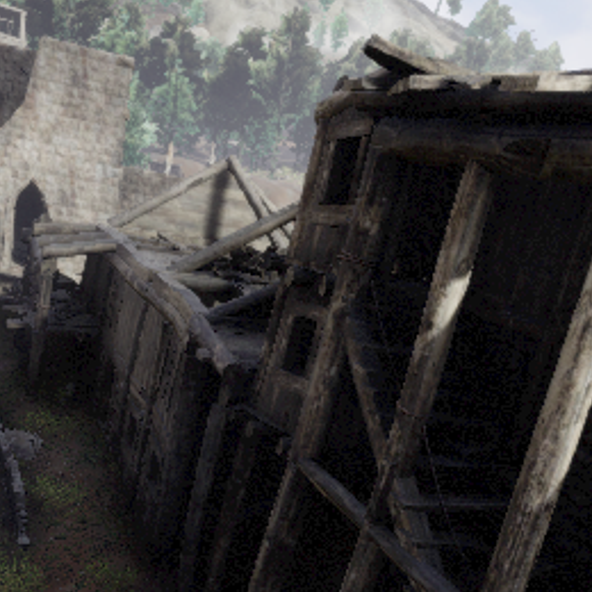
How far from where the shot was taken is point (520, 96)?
8.63m

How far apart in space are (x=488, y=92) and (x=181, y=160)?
55672 millimetres

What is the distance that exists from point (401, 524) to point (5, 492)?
1255 centimetres

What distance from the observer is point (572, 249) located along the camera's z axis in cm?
1054

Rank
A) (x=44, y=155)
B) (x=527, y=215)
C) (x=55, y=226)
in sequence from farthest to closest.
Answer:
(x=44, y=155), (x=55, y=226), (x=527, y=215)

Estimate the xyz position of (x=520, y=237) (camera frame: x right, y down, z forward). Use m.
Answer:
(3.25, -0.71, 11.63)

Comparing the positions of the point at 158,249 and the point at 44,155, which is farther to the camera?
the point at 44,155

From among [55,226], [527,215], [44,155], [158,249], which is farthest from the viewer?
[44,155]

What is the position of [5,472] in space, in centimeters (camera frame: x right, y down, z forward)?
(-777, 467, 1829)

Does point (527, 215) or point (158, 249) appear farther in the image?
point (158, 249)

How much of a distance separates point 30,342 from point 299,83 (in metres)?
49.3

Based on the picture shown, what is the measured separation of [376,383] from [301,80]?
6267cm

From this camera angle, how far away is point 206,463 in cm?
1423

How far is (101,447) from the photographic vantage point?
2161cm

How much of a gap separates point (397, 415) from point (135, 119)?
166 feet

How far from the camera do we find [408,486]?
957 centimetres

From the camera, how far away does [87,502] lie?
1834 centimetres

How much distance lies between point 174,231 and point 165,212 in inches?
30.7

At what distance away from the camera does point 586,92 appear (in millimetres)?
7845

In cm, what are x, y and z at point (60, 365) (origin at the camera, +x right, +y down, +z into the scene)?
(-901, 269, 2712)

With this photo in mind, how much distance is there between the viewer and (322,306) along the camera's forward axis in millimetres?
12366

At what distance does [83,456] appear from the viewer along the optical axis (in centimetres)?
2059
